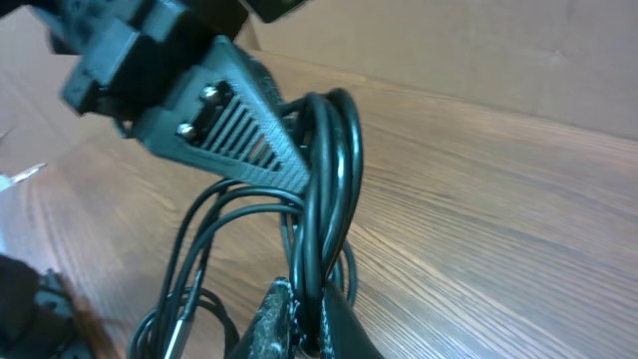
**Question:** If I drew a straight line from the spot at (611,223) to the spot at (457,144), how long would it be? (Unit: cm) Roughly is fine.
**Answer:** 24 centimetres

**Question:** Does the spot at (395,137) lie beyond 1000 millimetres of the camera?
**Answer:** no

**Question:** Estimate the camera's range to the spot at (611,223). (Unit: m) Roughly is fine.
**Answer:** 0.42 metres

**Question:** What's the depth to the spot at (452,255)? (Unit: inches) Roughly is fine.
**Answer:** 17 inches

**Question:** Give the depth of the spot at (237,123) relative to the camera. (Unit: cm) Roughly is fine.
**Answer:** 15 centimetres

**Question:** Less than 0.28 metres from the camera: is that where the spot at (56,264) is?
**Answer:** no

